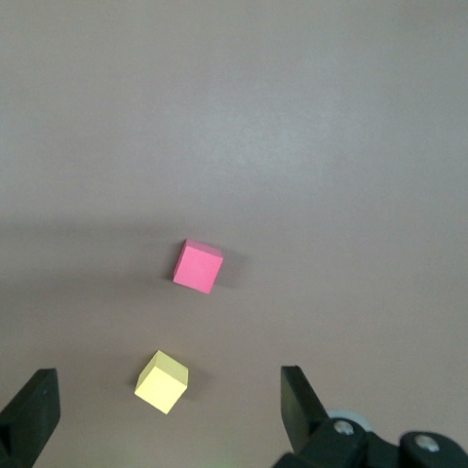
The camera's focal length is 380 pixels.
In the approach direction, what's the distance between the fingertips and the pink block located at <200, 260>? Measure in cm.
40.3 centimeters
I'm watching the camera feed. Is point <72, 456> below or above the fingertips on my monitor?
below
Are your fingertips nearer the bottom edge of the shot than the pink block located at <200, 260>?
yes
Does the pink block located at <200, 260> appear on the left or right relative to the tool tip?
right
